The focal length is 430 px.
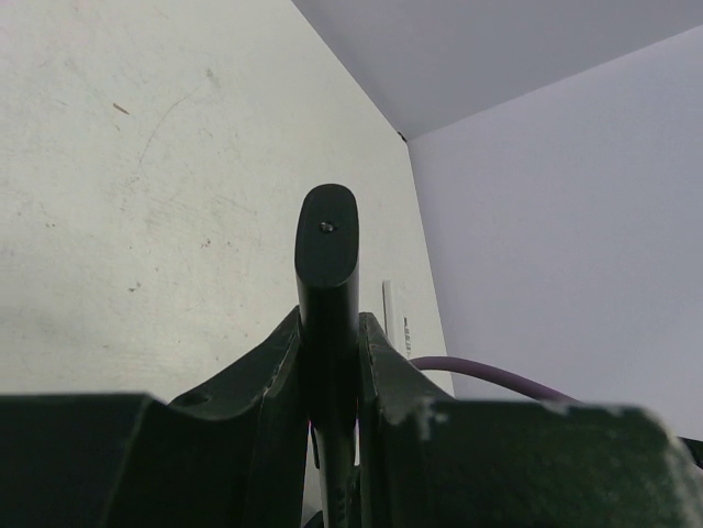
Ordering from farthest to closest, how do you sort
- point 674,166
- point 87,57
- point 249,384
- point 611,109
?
1. point 611,109
2. point 674,166
3. point 87,57
4. point 249,384

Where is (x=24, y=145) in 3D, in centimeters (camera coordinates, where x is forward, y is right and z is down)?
(23.9, -18.1, -6.9)

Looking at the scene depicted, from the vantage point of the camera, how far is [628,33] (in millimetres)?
804

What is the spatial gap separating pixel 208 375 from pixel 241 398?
0.26m

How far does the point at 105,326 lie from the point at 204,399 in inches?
8.55

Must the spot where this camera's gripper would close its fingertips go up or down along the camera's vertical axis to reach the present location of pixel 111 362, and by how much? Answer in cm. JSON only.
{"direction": "down", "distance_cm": 3.8}

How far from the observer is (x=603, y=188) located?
82.2cm

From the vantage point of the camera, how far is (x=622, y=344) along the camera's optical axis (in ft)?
2.46

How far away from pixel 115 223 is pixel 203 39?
0.23 m

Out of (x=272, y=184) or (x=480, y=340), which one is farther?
(x=480, y=340)

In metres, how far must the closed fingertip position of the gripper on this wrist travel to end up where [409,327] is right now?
0.57

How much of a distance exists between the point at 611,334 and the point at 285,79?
27.13 inches

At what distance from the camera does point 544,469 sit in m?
0.03

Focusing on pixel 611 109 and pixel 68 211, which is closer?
pixel 68 211

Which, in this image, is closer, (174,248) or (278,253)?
(174,248)

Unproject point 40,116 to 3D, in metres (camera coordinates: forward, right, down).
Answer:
(0.251, -0.182, -0.090)

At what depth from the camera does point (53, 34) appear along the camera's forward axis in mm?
272

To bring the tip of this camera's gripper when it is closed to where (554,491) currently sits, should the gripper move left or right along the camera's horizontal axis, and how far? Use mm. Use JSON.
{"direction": "right", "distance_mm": 19}

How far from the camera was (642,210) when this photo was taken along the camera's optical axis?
0.78 m

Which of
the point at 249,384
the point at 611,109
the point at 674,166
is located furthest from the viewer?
the point at 611,109

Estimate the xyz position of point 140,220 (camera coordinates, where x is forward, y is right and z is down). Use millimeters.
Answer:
(296, -144, -33)

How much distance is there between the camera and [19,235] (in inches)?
8.85

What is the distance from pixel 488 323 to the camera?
86.7 centimetres

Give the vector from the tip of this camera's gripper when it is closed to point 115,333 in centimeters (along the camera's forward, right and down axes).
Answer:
(10.9, -13.6, 2.2)

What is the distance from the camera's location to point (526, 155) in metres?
0.91

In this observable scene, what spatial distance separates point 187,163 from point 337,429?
29.2cm

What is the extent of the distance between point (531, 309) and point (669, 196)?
0.31 m
